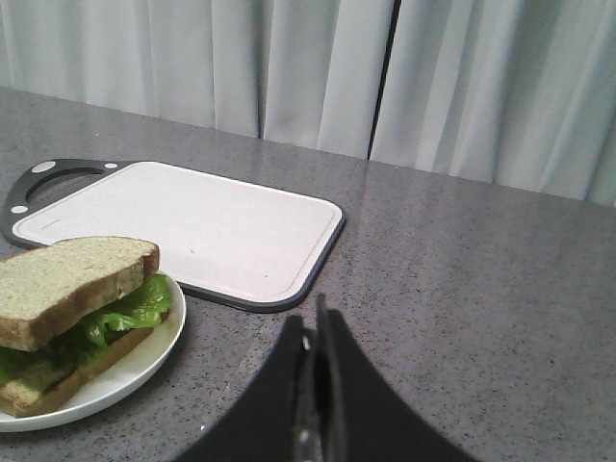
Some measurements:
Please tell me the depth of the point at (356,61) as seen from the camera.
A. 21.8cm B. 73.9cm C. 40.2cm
B
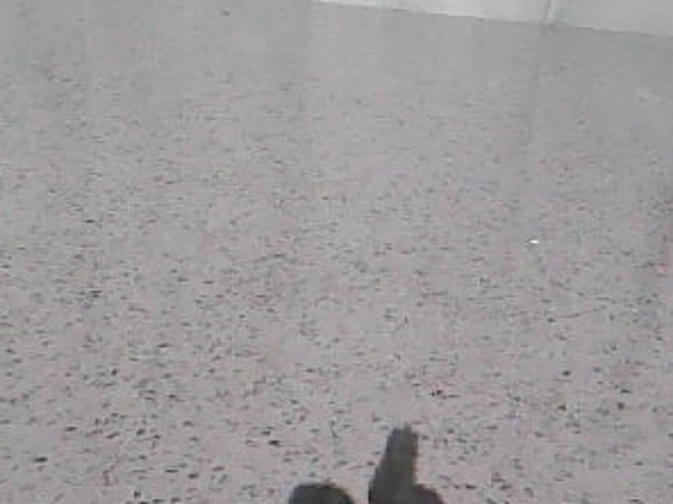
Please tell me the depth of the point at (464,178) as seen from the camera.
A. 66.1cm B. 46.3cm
B
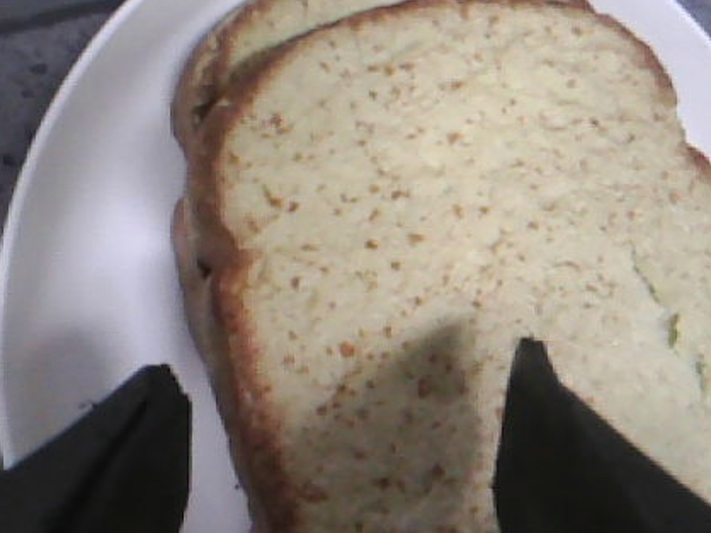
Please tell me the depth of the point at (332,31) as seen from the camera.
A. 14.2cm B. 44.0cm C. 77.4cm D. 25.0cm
A
